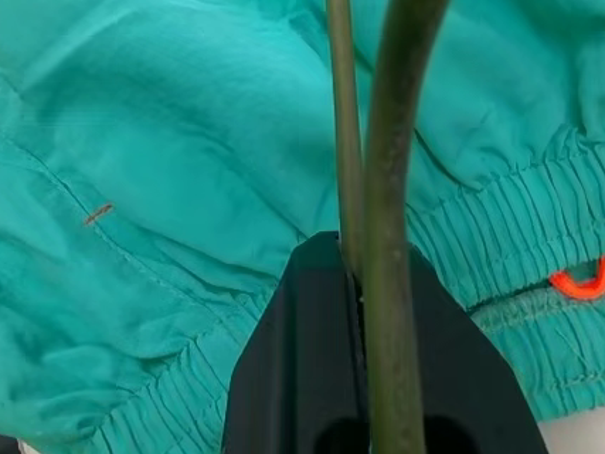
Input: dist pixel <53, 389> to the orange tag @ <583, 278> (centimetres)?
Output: 10.7
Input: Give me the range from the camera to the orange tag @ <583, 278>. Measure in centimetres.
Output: 11.6
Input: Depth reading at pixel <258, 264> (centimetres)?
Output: 10.8
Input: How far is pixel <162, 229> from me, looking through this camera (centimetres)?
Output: 11.0
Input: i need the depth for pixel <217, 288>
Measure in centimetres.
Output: 11.1
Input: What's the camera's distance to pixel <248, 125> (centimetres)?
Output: 10.9
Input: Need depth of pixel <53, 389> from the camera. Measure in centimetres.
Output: 10.6
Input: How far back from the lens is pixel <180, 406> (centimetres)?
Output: 10.4
